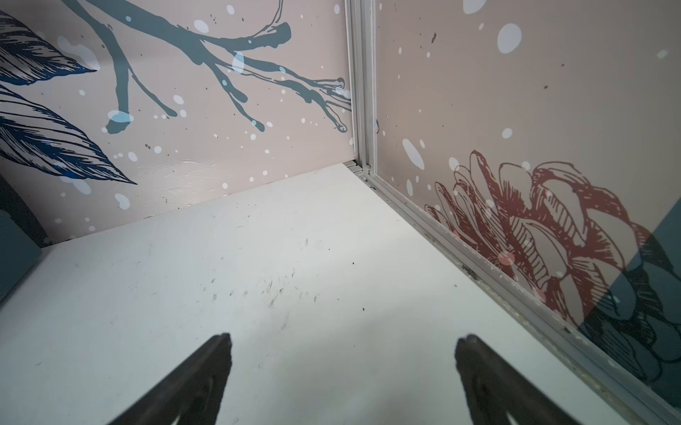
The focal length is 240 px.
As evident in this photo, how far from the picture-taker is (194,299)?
0.263 meters

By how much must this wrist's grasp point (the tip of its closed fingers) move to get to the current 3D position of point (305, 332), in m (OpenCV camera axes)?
(-0.034, 0.056, 0.129)

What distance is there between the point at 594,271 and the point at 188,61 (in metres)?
0.588

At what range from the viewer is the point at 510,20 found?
0.235 metres

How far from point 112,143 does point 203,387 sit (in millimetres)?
481

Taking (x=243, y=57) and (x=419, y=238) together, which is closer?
(x=419, y=238)

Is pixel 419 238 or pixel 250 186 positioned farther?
pixel 250 186

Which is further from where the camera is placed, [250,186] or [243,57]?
[250,186]

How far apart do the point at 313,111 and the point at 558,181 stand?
0.424 metres

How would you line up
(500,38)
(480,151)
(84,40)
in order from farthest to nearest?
(84,40) > (480,151) > (500,38)

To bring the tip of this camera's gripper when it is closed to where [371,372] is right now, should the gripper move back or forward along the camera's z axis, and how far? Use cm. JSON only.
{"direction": "forward", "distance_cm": 9.8}

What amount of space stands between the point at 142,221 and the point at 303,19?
43.3 cm

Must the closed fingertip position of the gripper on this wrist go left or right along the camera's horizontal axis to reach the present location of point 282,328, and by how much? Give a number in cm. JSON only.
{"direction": "left", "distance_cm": 5.7}

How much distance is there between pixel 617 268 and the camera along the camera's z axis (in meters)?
0.207

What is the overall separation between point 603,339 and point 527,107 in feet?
0.734

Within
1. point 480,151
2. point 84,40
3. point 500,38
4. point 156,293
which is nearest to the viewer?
point 500,38

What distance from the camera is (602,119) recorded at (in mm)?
195

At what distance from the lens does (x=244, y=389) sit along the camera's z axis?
190mm

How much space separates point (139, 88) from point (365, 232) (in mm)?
414

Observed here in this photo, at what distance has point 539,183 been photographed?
25.0cm

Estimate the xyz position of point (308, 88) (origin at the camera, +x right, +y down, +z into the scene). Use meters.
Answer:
(-0.068, -0.234, 0.488)

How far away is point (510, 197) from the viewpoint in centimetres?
28.3

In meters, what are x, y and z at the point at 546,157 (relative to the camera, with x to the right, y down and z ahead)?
(0.205, -0.050, 0.239)

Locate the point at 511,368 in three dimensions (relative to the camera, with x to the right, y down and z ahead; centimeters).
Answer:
(5.2, 4.5, 7.3)

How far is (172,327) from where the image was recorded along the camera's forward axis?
0.784 feet

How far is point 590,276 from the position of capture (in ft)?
0.748

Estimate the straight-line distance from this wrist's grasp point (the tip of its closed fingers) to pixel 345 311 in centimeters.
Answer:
14.9
